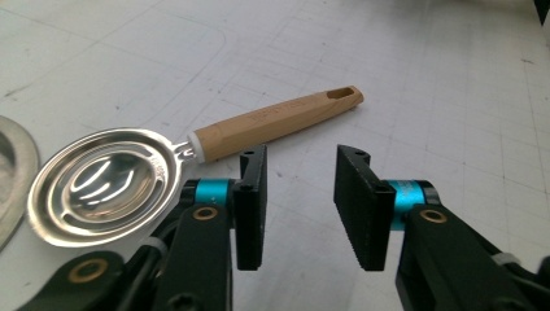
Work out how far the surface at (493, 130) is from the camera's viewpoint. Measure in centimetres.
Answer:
20.3
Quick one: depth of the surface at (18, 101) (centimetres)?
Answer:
19.4
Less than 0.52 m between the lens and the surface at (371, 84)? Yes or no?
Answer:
yes
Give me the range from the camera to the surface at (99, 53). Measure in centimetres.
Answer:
23.2
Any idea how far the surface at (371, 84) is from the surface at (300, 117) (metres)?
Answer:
0.083
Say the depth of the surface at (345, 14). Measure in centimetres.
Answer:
29.4
